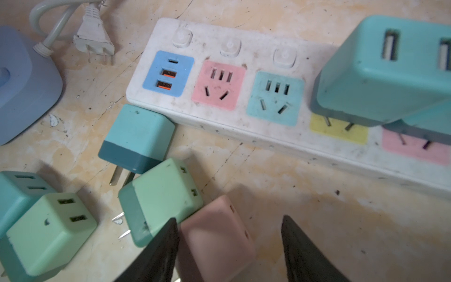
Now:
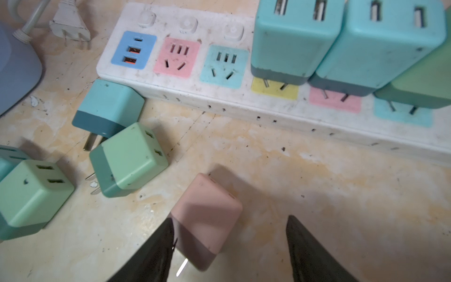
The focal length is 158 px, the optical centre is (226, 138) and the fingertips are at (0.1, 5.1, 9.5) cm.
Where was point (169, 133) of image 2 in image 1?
[203, 165]
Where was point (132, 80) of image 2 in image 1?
[167, 109]
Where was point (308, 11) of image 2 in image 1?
[431, 59]
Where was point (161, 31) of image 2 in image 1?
[199, 53]
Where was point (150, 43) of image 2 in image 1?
[187, 66]
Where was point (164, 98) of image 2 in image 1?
[199, 127]
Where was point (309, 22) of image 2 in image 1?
[430, 72]
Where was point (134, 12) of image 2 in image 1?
[168, 29]
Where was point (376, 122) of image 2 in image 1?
out of view
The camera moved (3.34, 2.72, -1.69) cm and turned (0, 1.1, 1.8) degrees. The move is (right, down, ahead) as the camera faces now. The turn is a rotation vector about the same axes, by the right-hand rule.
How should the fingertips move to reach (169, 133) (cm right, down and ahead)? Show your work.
Same point in image 1: (203, 165)
Lens distortion: small
Without the rotation = (203, 165) rotated by (0, -1.1, -1.8) degrees = (201, 166)
Disparity in y = 166 - 133 = 33 px
Pixels from centre = 166 - 138 = 28 px
Depth = (focal length * move down - pixels from centre * move ahead) / disparity = (158 * 2.72 - 28 * (-1.69)) / 33 = (429.76 - (-47.32)) / 33 = 477.08 / 33 = 14.5 cm
Right of the camera = (x - centre x) * depth / focal length = (169 - 226) * 14.5 / 158 = -5.2 cm
Down from the camera = (y - centre y) * depth / focal length = (133 - 138) * 14.5 / 158 = -0.5 cm
From the fingertips = (right, down, depth) - fingertips = (-5.2, -0.5, 14.5) - (0.1, 5.1, 9.5) = (-5.3, -5.6, 5.0) cm
Would closing now pinch that exact spot? no
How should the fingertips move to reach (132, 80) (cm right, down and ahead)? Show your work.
Same point in image 1: (167, 109)
Lens distortion: small
Without the rotation = (167, 109) rotated by (0, -1.1, -1.8) degrees = (163, 111)
Disparity in x = 163 - 132 = 31 px
Pixels from centre = 163 - 226 = -63 px
Depth = (focal length * move right - pixels from centre * move ahead) / disparity = (158 * 3.34 - (-63) * (-1.69)) / 31 = (527.72 - 106.47) / 31 = 421.25 / 31 = 13.6 cm
Right of the camera: about -8.1 cm
Down from the camera: about -4.7 cm
From the fingertips = (right, down, depth) - fingertips = (-8.1, -4.7, 13.6) - (0.1, 5.1, 9.5) = (-8.2, -9.8, 4.1) cm
Would closing now pinch that exact spot? no
